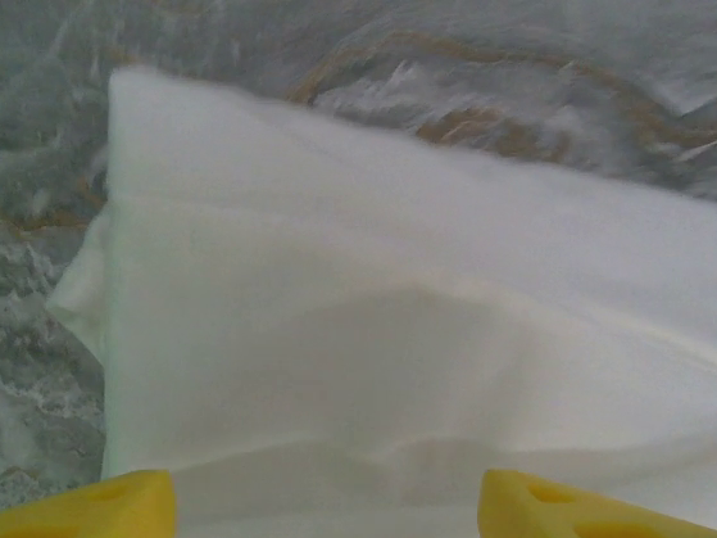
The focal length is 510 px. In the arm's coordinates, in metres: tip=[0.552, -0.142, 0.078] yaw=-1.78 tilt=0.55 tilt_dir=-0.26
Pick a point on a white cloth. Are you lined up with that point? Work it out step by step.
White cloth: at (340, 317)
Going straight down, the gripper lands at: (322, 458)
Gap right in the image ≈ 0.005 m
Gap up in the image ≈ 0.036 m
Image right, in the arm's axes = (cos(yaw), sin(yaw)) = (cos(-1.78), sin(-1.78)) = (-0.208, -0.978)
Image up, in the arm's axes = (-sin(yaw), cos(yaw)) = (0.978, -0.208)
Move = gap right × image right + gap up × image up = 0.005 × (-0.208, -0.978) + 0.036 × (0.978, -0.208) = (0.034, -0.012) m
New position = tip + move = (0.552, -0.142) + (0.034, -0.012) = (0.586, -0.154) m
Distance to move = √(0.034² + (-0.012)²) = 0.036 m
Lined up (within 0.02 m)? 0.036 ≥ 0.02, so no
